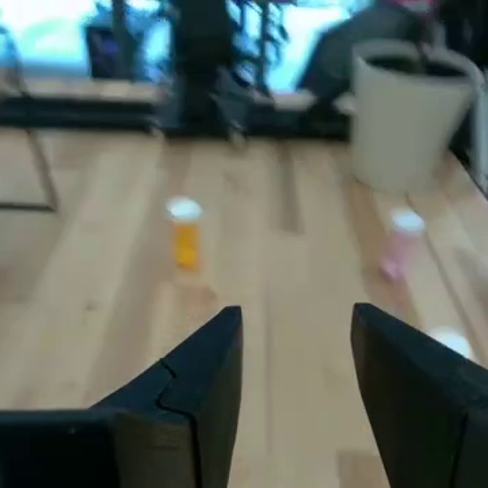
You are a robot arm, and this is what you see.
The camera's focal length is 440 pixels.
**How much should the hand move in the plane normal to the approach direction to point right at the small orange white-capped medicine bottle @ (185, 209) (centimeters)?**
Left by 7.2 cm / down by 4.1 cm

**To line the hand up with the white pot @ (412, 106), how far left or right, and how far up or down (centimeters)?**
Right by 15.0 cm / up by 3.9 cm

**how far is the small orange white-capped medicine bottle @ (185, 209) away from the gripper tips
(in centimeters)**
27.8 cm

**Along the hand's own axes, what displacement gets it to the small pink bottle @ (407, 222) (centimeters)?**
Right by 11.9 cm / down by 5.3 cm / forward by 26.7 cm

